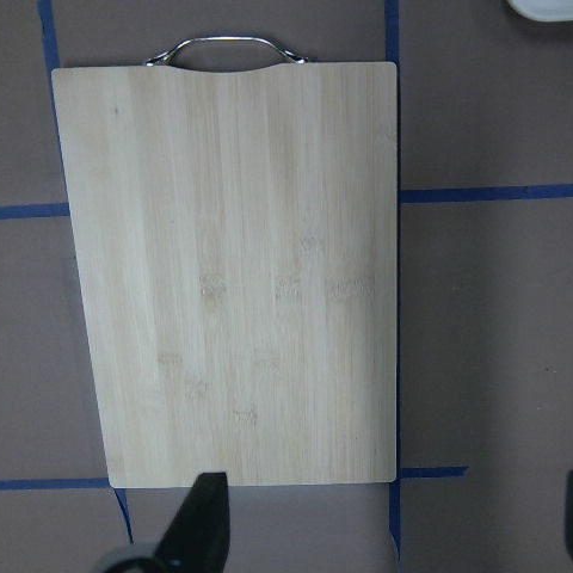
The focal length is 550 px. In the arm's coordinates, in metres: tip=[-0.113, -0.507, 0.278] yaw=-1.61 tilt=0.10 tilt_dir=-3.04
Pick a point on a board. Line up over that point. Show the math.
Board: pixel (234, 263)
Where the gripper would land: (362, 289)
Offset right in the image ≈ -0.096 m
Offset up in the image ≈ 0.022 m
Image right, in the arm's axes = (cos(yaw), sin(yaw)) = (cos(-1.61), sin(-1.61)) = (-0.039, -0.999)
Image up, in the arm's axes = (-sin(yaw), cos(yaw)) = (0.999, -0.039)
Move = offset right × image right + offset up × image up = -0.096 × (-0.039, -0.999) + 0.022 × (0.999, -0.039) = (0.026, 0.095) m
New position = tip + move = (-0.113, -0.507) + (0.026, 0.095) = (-0.087, -0.412) m
Length of the move = √(0.026² + 0.095²) = 0.098 m
Lined up before the move (within 0.02 m)? 0.098 ≥ 0.02, so no
